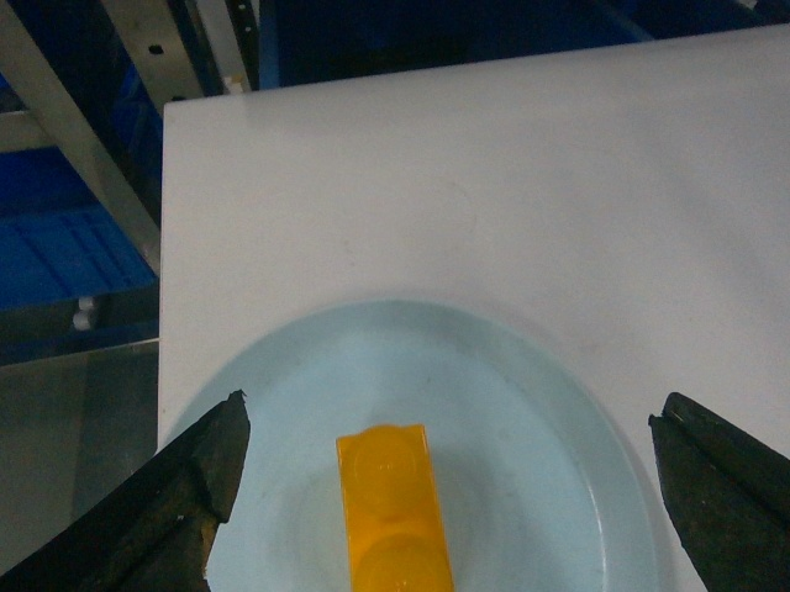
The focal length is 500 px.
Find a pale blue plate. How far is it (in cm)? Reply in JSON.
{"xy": [519, 369], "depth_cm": 21.0}
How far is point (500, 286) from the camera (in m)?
0.24
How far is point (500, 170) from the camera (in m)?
0.28
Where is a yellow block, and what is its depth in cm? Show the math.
Pixel: (395, 508)
Opposite edges: (345, 516), (438, 506)
Size in pixels = sqrt((438 - 345)**2 + (516 - 506)**2) = 94 px
Real size ~ 2.8 cm
Depth = focal length * real size / size in pixels = 500 * 2.8 / 94 = 14.9 cm
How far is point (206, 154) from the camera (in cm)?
29.2
